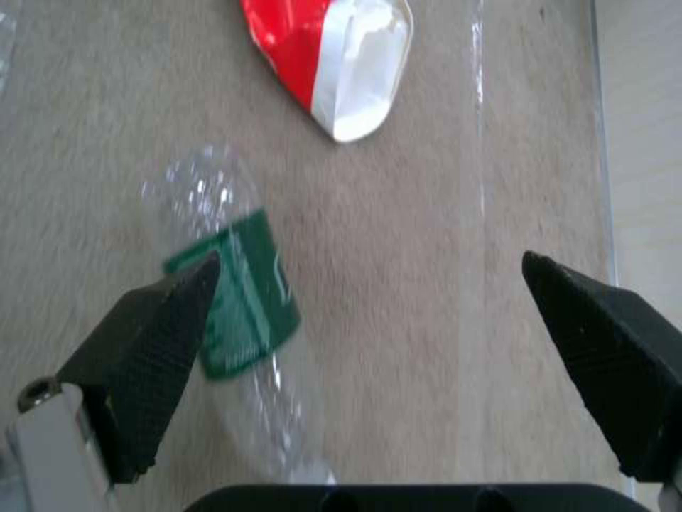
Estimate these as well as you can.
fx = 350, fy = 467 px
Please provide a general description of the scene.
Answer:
The photograph looks down past two dark gripper fingers at a brownish-grey surface. A clear plastic bottle with a green label lies on the left, and a crumpled red-and-white item lies near the top. A paler area runs along the right side.
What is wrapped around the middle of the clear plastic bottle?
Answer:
A green label is wrapped around the middle of the clear plastic bottle.
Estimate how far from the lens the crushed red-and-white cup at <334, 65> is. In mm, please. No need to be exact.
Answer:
233mm
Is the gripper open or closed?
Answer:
The gripper is open, with its two dark fingers spread widely apart.
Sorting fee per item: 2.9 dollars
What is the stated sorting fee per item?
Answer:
The stated sorting fee is 2.9 dollars per item.
